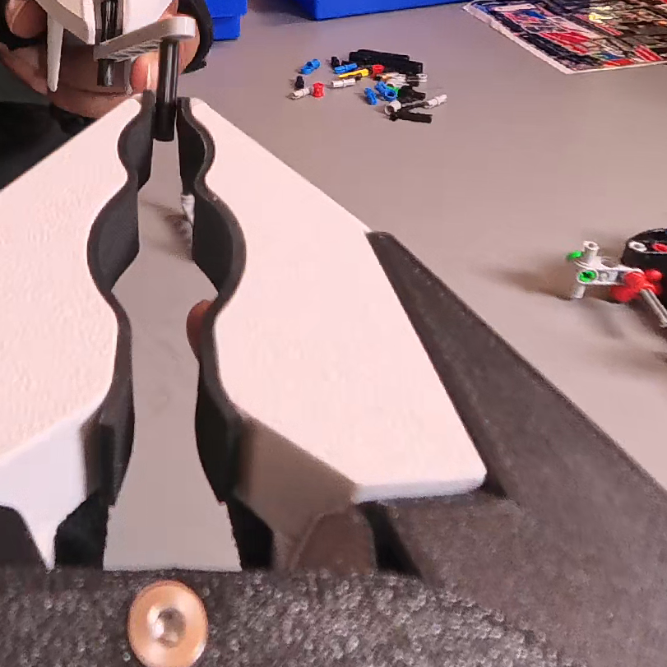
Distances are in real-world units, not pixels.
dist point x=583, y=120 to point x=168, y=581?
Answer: 41.9 cm
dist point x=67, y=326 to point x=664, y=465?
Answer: 20.8 cm
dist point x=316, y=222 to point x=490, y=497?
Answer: 4.2 cm
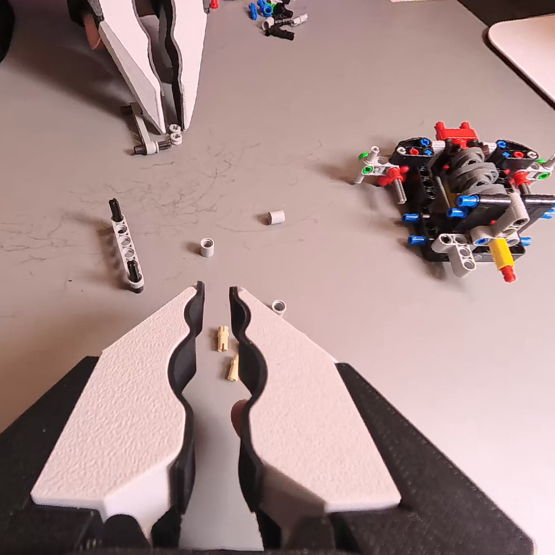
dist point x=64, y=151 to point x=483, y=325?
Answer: 26.6 cm
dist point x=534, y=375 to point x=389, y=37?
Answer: 30.1 cm
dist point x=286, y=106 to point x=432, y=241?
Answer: 14.5 cm
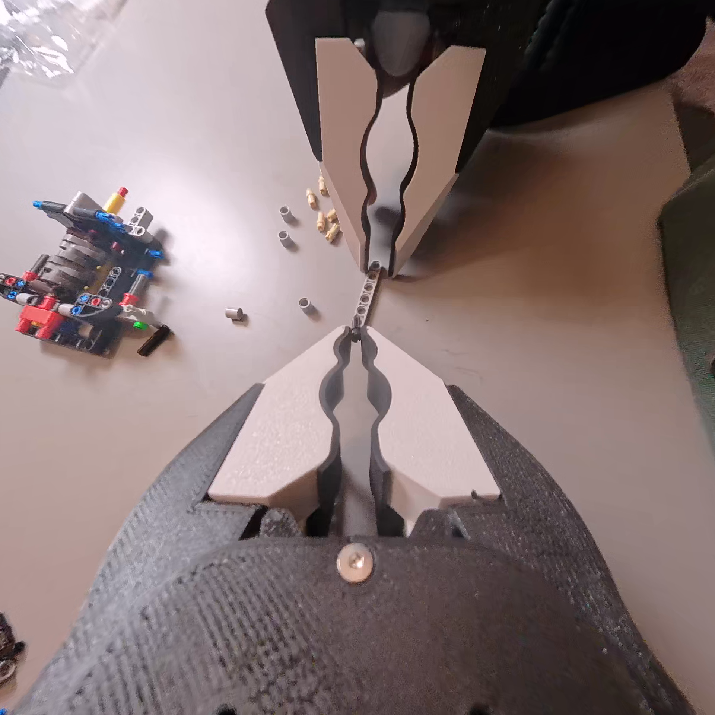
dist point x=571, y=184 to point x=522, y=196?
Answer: 3.2 cm
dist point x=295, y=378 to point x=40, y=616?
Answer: 19.9 cm
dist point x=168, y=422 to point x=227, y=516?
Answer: 14.6 cm
